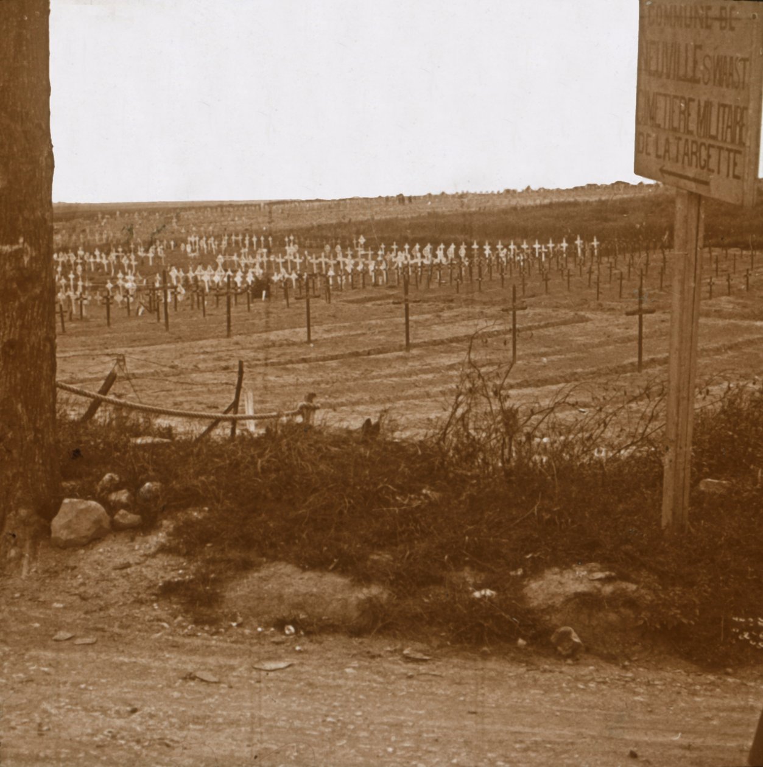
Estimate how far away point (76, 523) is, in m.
6.289
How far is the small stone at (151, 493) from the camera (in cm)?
662.5
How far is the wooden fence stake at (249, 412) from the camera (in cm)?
896.9
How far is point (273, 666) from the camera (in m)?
5.004
